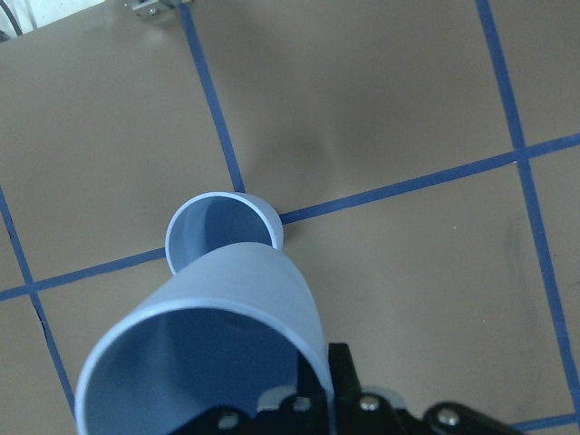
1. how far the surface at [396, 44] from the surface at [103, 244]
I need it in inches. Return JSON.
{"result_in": 13.0}
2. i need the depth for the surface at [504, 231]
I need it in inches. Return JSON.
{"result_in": 14.2}
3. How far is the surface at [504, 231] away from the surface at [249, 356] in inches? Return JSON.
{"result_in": 10.2}
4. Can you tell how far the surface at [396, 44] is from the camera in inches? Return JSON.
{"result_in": 14.0}
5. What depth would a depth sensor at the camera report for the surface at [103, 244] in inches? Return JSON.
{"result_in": 16.5}
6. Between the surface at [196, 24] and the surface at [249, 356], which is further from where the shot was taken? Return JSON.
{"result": "surface at [196, 24]"}
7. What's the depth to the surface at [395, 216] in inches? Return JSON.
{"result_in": 14.7}
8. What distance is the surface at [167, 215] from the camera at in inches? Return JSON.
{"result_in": 15.9}
